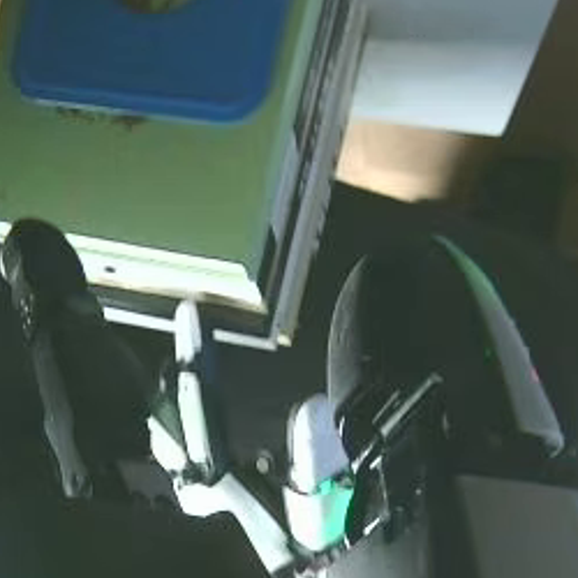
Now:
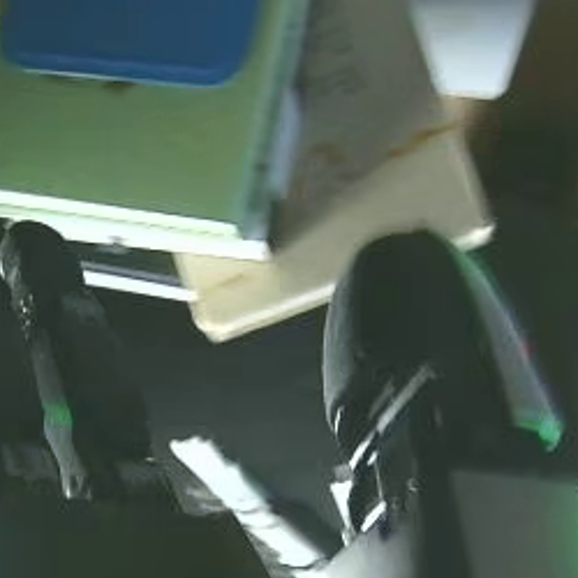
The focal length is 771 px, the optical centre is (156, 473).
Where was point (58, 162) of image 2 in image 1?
[67, 195]
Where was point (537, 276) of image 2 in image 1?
[533, 311]
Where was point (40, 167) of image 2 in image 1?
[48, 199]
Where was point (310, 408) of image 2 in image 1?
hidden
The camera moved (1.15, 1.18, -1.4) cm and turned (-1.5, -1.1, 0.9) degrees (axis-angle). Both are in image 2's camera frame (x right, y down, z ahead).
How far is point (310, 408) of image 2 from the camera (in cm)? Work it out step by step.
Match in image 1: hidden, so can't triangulate
Depth ≈ 98.3 cm
